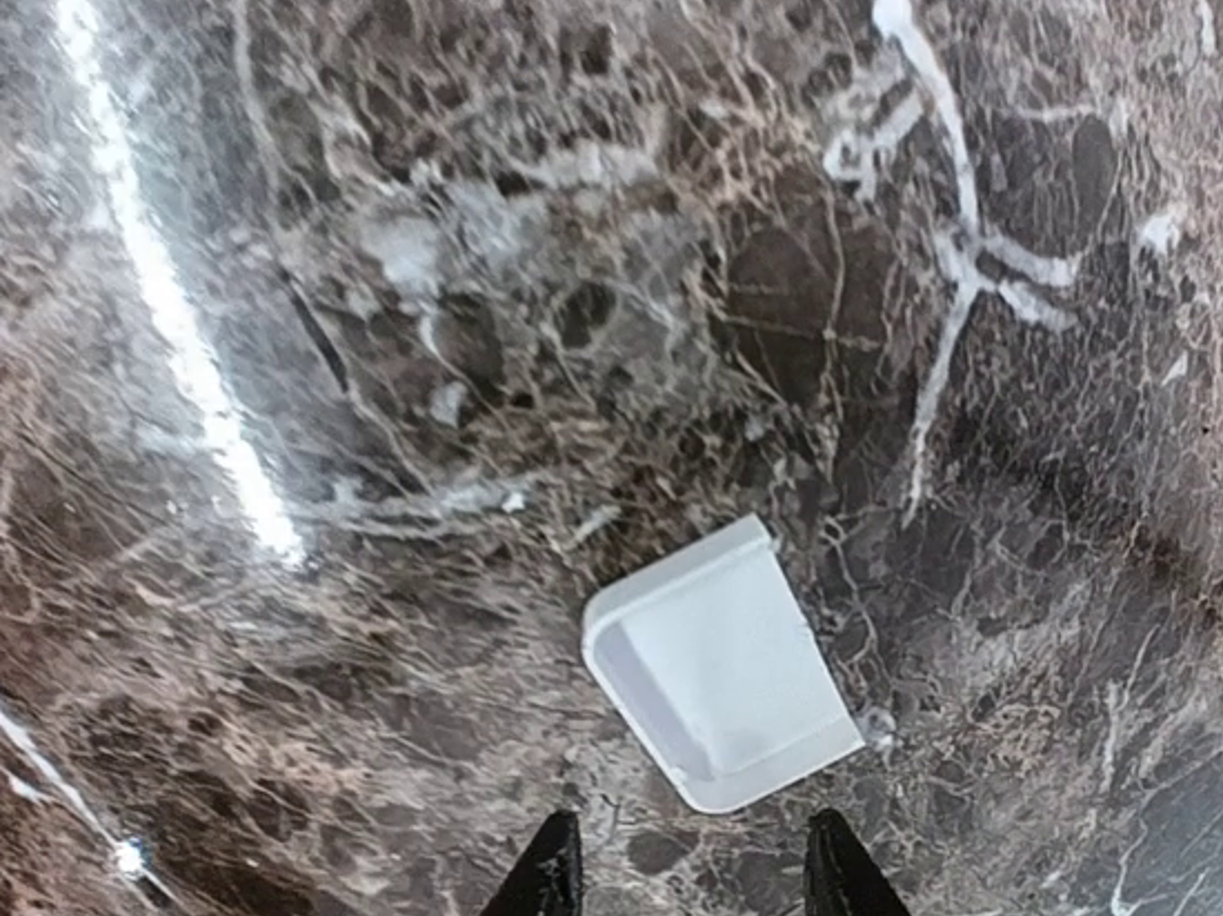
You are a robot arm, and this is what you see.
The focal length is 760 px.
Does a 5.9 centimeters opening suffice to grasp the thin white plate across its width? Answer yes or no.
yes
